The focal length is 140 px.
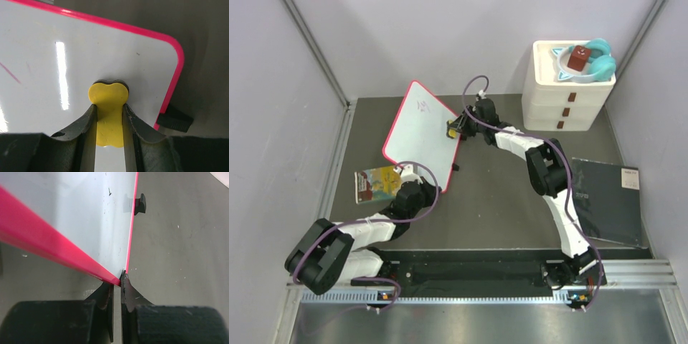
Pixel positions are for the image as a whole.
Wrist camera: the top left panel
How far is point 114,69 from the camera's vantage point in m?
0.15

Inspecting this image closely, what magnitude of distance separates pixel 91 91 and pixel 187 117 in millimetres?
102

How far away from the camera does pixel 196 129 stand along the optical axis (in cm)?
14.7

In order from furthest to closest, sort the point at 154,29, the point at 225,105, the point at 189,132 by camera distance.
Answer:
the point at 154,29
the point at 189,132
the point at 225,105

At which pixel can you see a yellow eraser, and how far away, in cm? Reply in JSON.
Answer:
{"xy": [108, 93], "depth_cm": 13.3}

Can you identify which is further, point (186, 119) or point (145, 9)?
point (145, 9)

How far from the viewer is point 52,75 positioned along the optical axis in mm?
164

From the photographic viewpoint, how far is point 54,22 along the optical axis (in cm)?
14.4

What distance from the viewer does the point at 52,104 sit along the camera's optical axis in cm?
17.8

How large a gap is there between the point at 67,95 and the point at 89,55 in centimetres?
5.7

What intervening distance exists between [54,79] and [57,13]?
0.235 ft

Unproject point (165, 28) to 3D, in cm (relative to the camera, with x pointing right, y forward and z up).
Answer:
(6.3, 17.0, 7.2)

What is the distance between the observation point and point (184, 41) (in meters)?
0.15

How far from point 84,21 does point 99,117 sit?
0.10 meters

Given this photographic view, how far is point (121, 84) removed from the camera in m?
0.13

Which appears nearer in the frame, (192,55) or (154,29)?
(192,55)

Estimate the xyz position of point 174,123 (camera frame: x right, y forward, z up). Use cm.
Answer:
(6.0, 14.0, -3.7)

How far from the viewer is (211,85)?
13.5 cm
